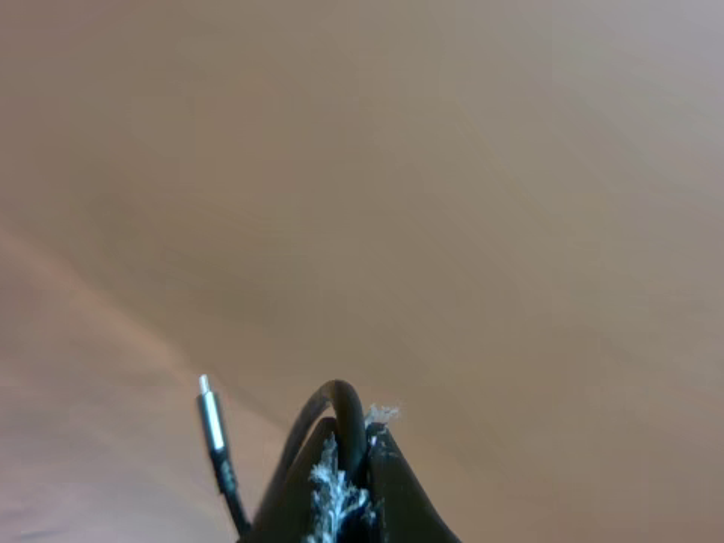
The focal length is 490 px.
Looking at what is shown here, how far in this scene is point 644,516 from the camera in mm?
629

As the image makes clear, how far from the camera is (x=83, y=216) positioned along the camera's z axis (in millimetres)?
598

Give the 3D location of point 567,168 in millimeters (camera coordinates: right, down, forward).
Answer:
(182, -91, 432)

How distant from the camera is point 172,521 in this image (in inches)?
21.45

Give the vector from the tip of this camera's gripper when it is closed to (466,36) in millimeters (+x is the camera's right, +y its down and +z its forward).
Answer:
(87, -226, 305)

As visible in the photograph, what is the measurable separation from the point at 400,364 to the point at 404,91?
0.32m

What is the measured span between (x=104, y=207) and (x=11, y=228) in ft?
0.46

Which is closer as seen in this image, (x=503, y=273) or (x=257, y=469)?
(x=503, y=273)

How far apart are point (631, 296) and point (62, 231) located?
66.6 centimetres

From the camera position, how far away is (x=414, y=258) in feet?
1.71

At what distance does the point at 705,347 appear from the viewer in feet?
1.59

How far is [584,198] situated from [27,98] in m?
0.59

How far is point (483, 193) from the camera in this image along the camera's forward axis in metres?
0.46

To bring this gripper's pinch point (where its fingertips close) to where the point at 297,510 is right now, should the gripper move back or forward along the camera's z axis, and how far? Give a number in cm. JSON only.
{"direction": "back", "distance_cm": 3.5}

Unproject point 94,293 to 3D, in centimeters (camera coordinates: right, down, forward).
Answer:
(-35.0, 2.9, 63.7)

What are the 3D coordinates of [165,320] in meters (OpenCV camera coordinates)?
(-0.266, 0.066, 0.661)

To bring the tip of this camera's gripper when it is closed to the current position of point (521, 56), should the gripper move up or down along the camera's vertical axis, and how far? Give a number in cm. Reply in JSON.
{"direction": "up", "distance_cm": 20.9}

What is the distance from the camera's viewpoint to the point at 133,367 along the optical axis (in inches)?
24.24

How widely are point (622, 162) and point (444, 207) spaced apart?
159 mm

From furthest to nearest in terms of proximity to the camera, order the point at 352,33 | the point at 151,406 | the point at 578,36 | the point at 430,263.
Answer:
the point at 151,406
the point at 430,263
the point at 352,33
the point at 578,36

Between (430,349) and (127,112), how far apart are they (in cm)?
42.1

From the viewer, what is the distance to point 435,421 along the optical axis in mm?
637

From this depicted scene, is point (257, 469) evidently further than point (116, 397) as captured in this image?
Yes

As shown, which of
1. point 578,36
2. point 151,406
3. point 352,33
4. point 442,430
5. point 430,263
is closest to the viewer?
point 578,36

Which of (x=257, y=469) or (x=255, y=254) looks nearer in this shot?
(x=255, y=254)

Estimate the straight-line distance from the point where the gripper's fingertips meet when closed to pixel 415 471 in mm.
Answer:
657

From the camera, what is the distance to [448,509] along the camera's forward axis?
726mm
